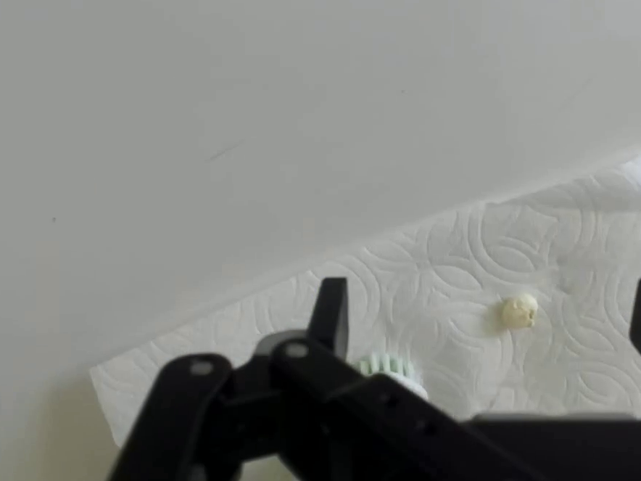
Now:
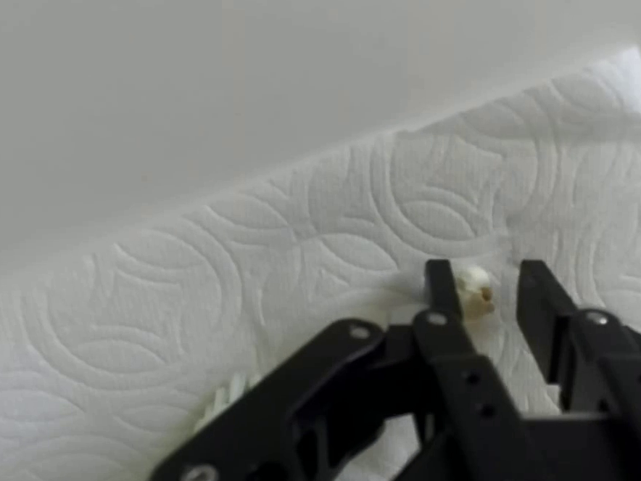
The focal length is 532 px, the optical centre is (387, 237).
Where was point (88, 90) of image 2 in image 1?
[296, 175]
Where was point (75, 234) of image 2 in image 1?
[281, 261]
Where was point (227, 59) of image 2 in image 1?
[381, 157]
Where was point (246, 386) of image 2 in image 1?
[381, 362]
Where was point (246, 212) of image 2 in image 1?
[388, 251]
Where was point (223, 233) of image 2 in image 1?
[372, 264]
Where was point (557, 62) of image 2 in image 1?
[599, 157]
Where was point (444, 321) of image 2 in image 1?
on the gripper
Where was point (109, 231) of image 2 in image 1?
[302, 260]
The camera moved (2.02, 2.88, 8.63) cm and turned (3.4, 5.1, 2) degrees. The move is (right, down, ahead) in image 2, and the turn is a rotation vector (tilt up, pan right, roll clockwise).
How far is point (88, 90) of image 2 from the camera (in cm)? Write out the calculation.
Same point in image 1: (296, 175)
Lens distortion: small
Corrected for the turn = (296, 175) rotated by (-3.4, -5.1, -2) degrees = (245, 210)
Parallax in x = 245 - 88 = 157 px
Pixels from centre = 245 - 387 = -142 px
Depth = (focal length × move right - pixels from centre × move ahead) / parallax = (532 × 2.02 - (-142) × 8.63) / 157 = (1074.64 - (-1225.46)) / 157 = 2300.1 / 157 = 14.7 cm
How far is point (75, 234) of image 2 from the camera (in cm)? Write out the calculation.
Same point in image 1: (281, 261)
Lens distortion: small
Corrected for the turn = (281, 261) rotated by (-3.4, -5.1, -2) degrees = (232, 298)
Parallax in x = 232 - 75 = 157 px
Pixels from centre = 232 - 387 = -155 px
Depth = (focal length × move right - pixels from centre × move ahead) / parallax = (532 × 2.02 - (-155) × 8.63) / 157 = (1074.64 - (-1337.65)) / 157 = 2412.29 / 157 = 15.4 cm
